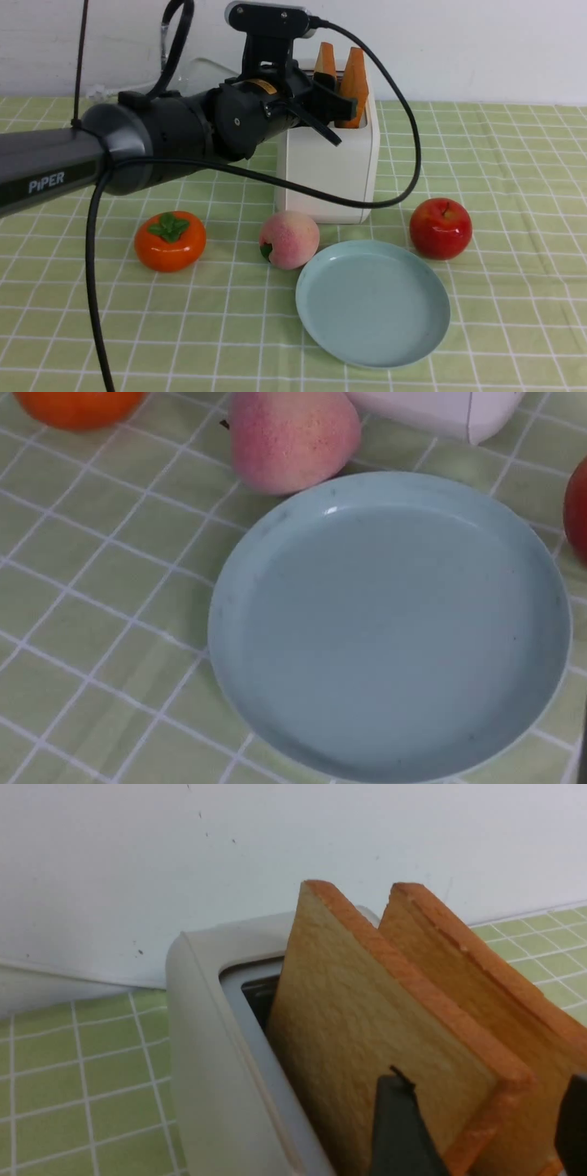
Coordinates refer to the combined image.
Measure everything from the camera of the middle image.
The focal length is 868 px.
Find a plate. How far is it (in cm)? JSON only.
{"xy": [390, 626], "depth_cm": 46.5}
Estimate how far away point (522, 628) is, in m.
0.453
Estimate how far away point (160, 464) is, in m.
0.559
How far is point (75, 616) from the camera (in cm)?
49.6
